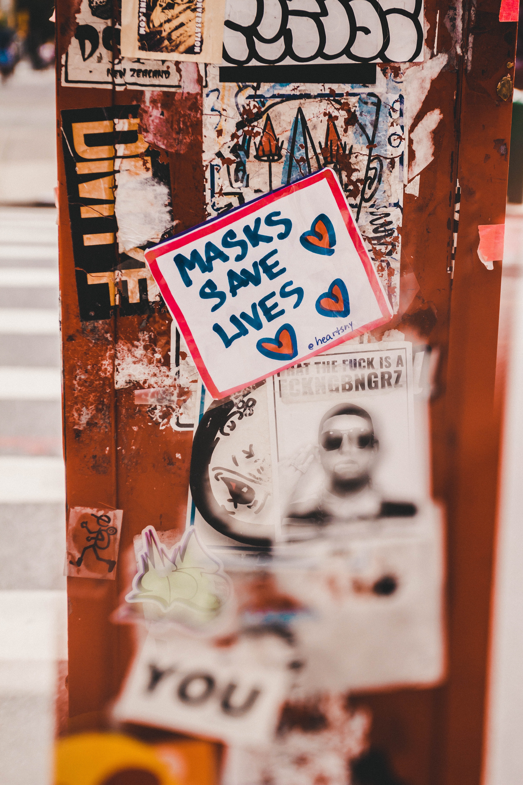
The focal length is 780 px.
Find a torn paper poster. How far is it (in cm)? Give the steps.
Location: (309, 146)
Edges: (203, 108), (401, 188)
Span in the image = sqrt((401 - 203)^2 + (188 - 108)^2) = 214 px
Physical span ≈ 13.0 cm
Distance from the camera = focal length * physical span / span in the image = 780 * 13.0 / 214 = 47.4 cm
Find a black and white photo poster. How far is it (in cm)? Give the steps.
Location: (343, 437)
Edges: (314, 534), (368, 345)
Span in the image = sqrt((368 - 314)^2 + (534 - 345)^2) = 197 px
Physical span ≈ 13.0 cm
Distance from the camera = focal length * physical span / span in the image = 780 * 13.0 / 197 = 51.5 cm
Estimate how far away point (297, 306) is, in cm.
49.5
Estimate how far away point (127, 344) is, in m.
0.496
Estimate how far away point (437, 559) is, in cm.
53.6
